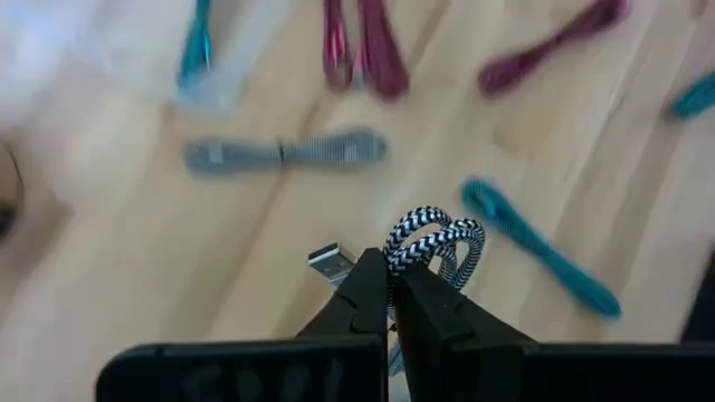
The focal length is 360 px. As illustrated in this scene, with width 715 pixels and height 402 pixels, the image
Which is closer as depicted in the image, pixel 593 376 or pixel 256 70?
pixel 593 376

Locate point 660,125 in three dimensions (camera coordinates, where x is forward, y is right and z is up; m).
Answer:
(0.343, 0.288, 0.076)

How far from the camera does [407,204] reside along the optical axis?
31.8 centimetres

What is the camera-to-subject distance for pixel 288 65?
1.052 ft

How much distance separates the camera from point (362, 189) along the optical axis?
31.7cm

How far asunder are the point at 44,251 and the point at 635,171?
52.4 centimetres

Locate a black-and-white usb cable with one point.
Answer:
(439, 239)

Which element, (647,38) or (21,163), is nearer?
(21,163)

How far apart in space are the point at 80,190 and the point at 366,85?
0.26m

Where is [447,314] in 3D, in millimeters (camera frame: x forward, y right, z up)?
(68, 16, -21)

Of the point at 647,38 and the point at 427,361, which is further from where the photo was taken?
the point at 647,38

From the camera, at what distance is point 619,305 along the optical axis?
309 mm

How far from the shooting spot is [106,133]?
0.30m

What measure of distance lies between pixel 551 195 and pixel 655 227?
10.6 centimetres

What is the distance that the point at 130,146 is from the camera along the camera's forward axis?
0.30m

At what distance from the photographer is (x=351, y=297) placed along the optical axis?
7.5cm

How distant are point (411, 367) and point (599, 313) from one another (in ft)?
1.00

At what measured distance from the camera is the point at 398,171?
320mm
